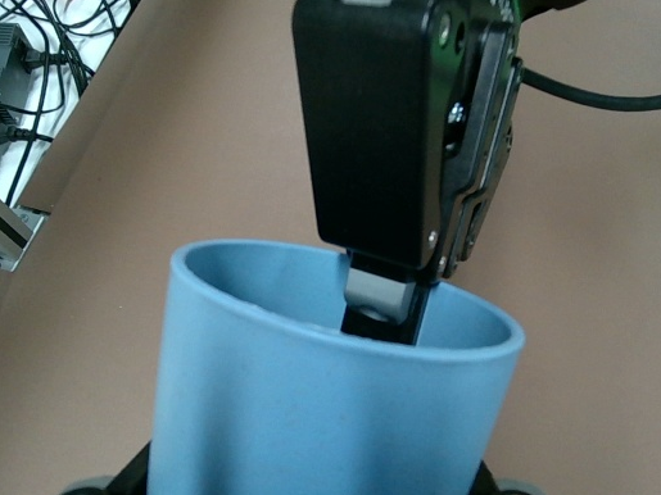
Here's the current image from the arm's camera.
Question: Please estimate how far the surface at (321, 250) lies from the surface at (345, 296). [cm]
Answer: 1.6

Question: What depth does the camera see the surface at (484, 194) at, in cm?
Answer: 15.7

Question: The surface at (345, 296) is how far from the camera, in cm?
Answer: 15.0

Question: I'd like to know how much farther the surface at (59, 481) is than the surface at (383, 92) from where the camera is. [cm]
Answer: 35.0

